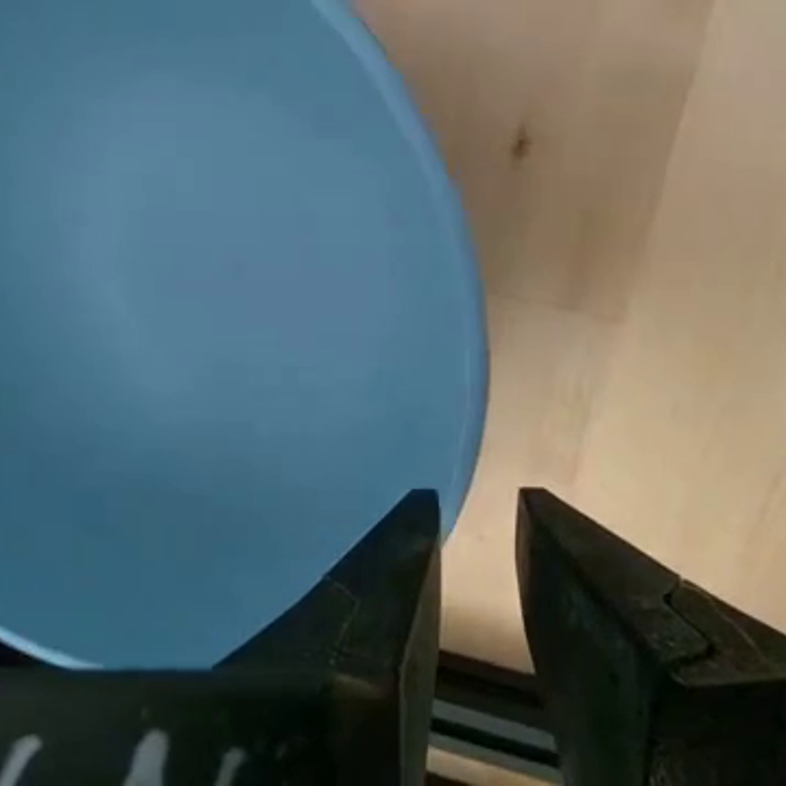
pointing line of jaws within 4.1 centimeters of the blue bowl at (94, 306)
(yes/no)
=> No.
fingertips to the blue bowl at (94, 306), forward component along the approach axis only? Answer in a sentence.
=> The gripper's remaining advance to be level with the blue bowl at (94, 306) is 8.3 centimeters.
